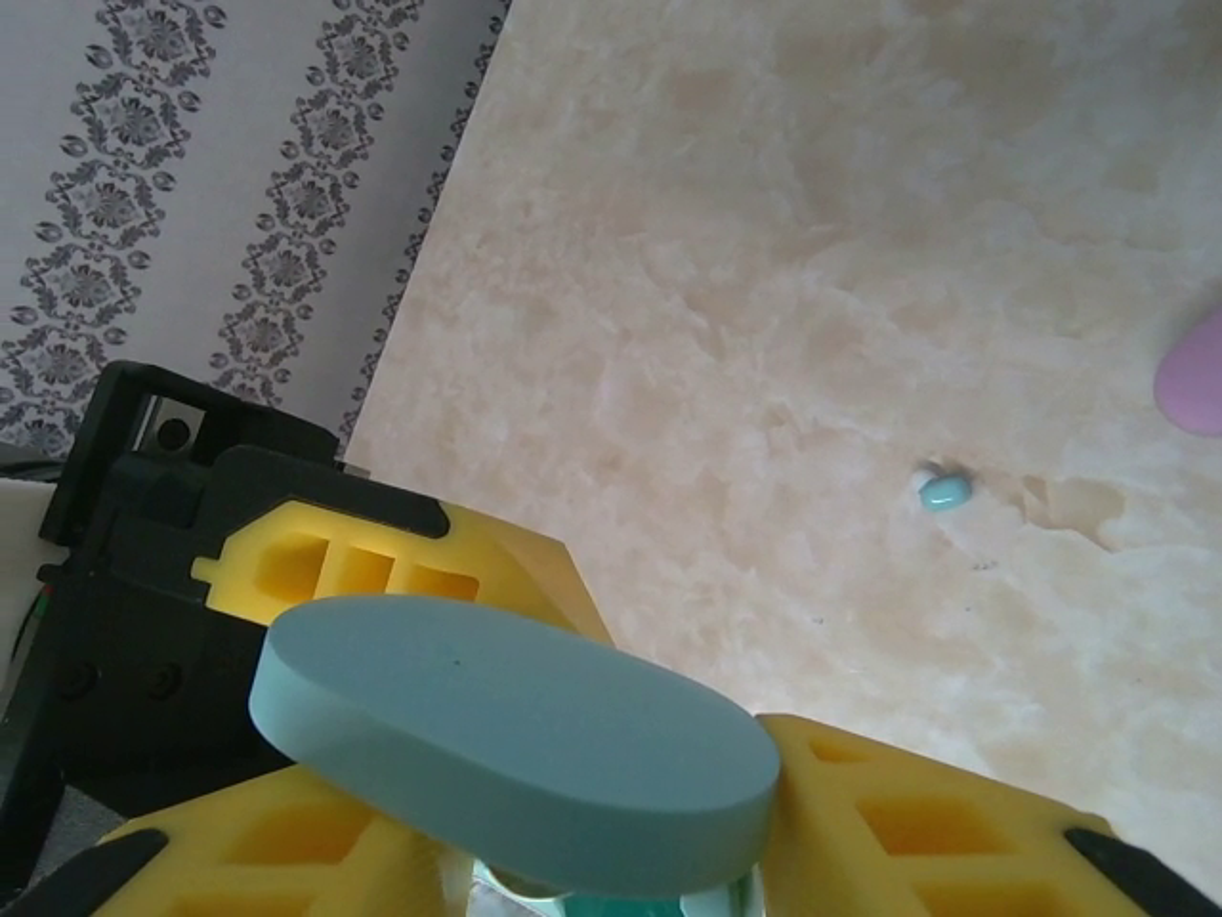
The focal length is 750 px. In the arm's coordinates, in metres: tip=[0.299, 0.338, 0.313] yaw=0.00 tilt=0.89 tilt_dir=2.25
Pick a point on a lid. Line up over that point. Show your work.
Lid: at (516, 736)
Spot straight below the gripper: (1032, 652)
Offset right in the image ≈ 0.007 m, ignoring height (the point only appears left of the landing spot because of the viewpoint)
Offset up in the image ≈ 0.006 m, ignoring height (the point only appears below the landing spot because of the viewpoint)
Image right, in the arm's axes = (cos(yaw), sin(yaw)) = (cos(0.00), sin(0.00)) = (1.000, 0.000)
Image up, in the arm's axes = (-sin(yaw), cos(yaw)) = (0.000, 1.000)
Move = offset right × image right + offset up × image up = 0.007 × (1.000, 0.000) + 0.006 × (0.000, 1.000) = (0.007, 0.006) m
Goal = tip + move = (0.299, 0.338) + (0.007, 0.006) = (0.306, 0.344) m
Length of the move = √(0.007² + 0.006²) = 0.009 m
Lined up before the move (within 0.02 m)? 0.009 < 0.02, so yes
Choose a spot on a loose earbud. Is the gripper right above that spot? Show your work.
Loose earbud: at (944, 491)
Spot straight below the gripper: (1032, 652)
Offset right in the image ≈ -0.027 m
Offset up in the image ≈ 0.073 m
Image right, in the arm's axes = (cos(yaw), sin(yaw)) = (cos(0.00), sin(0.00)) = (1.000, 0.000)
Image up, in the arm's axes = (-sin(yaw), cos(yaw)) = (0.000, 1.000)
Move = offset right × image right + offset up × image up = -0.027 × (1.000, 0.000) + 0.073 × (0.000, 1.000) = (-0.027, 0.073) m
Goal = tip + move = (0.299, 0.338) + (-0.027, 0.073) = (0.272, 0.411) m
Length of the move = √((-0.027)² + 0.073²) = 0.078 m
Lined up (within 0.02 m)? 0.078 ≥ 0.02, so no
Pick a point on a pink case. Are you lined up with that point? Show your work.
Pink case: at (1198, 373)
Spot straight below the gripper: (1032, 652)
Offset right in the image ≈ 0.072 m
Offset up in the image ≈ 0.106 m
Image right, in the arm's axes = (cos(yaw), sin(yaw)) = (cos(0.00), sin(0.00)) = (1.000, 0.000)
Image up, in the arm's axes = (-sin(yaw), cos(yaw)) = (0.000, 1.000)
Move = offset right × image right + offset up × image up = 0.072 × (1.000, 0.000) + 0.106 × (0.000, 1.000) = (0.072, 0.106) m
Goal = tip + move = (0.299, 0.338) + (0.072, 0.106) = (0.371, 0.444) m
Length of the move = √(0.072² + 0.106²) = 0.128 m
Lined up (within 0.02 m)? 0.128 ≥ 0.02, so no
